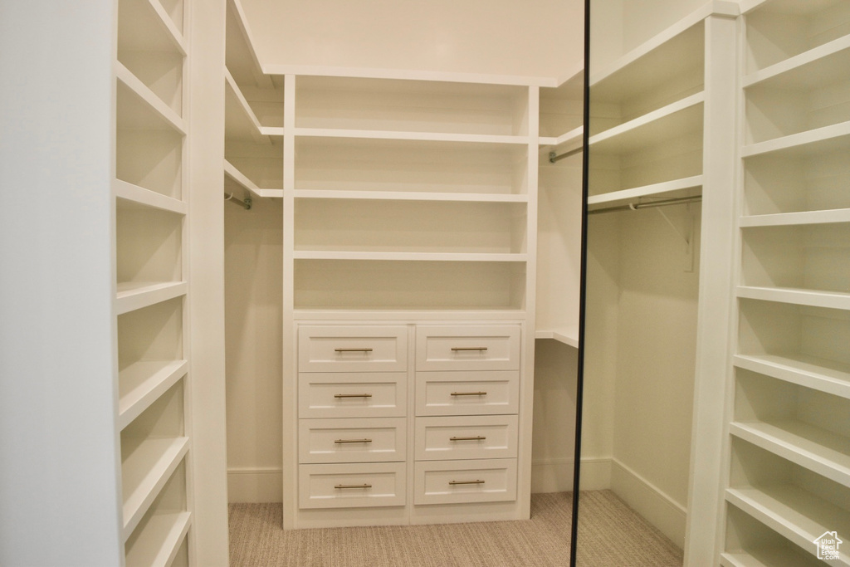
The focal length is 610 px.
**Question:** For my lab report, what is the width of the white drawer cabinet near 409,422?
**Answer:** 0.99 metres.

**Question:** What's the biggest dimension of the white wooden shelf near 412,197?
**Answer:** 1.14 metres.

